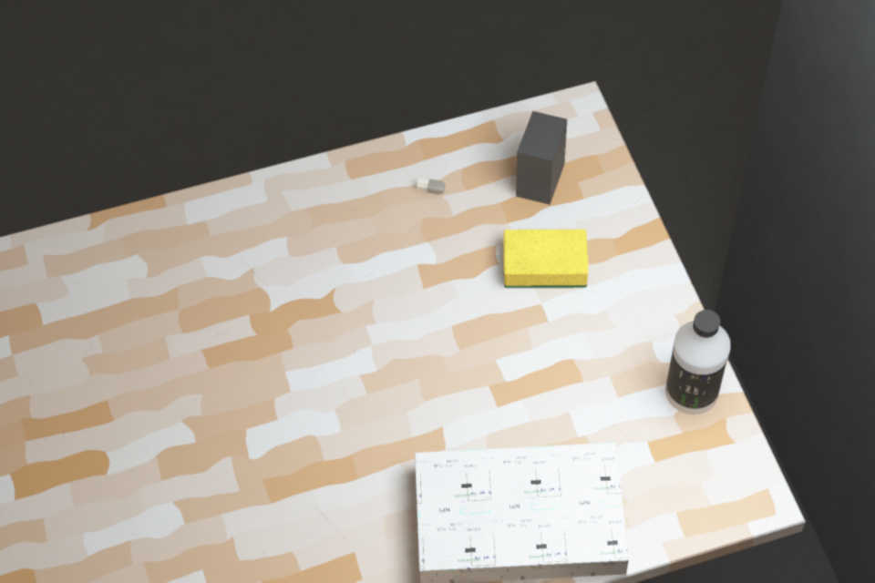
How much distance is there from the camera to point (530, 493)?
187.6 cm

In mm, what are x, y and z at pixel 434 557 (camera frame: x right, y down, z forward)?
(-4, 302, 1836)

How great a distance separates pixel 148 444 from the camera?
1.97 m

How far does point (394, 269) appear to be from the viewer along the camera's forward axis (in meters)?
2.10

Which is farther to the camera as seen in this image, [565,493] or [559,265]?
[559,265]

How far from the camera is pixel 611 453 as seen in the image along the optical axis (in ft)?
6.24

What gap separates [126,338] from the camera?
6.742 feet

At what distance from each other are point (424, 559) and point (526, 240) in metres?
0.46

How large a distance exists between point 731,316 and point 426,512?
1.15 metres

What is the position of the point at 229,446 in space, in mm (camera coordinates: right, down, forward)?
(-254, 189, 1967)

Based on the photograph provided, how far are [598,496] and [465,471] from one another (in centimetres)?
15.8

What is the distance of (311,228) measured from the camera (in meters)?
2.14

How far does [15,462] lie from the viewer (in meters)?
1.96

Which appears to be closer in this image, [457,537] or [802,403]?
[457,537]

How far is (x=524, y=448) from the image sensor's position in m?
1.91

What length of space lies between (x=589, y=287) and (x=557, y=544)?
0.38m

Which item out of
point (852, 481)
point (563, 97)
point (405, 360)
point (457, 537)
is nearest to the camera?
point (457, 537)
